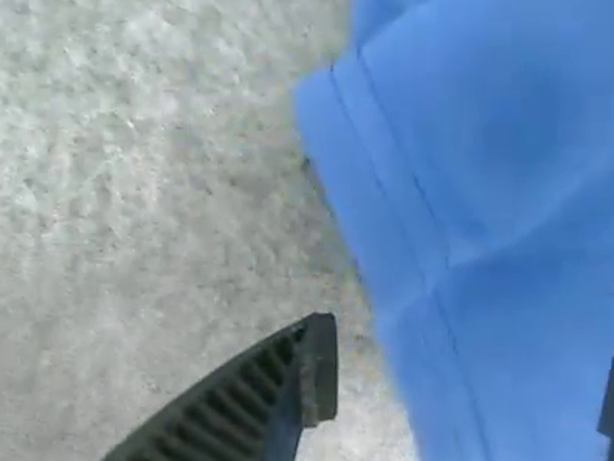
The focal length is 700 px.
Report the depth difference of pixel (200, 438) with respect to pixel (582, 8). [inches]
-2.4
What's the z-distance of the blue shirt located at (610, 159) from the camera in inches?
6.7
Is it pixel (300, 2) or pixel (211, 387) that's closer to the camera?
pixel (211, 387)
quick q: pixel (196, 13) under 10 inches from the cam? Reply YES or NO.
YES
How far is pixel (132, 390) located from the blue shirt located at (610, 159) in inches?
6.2
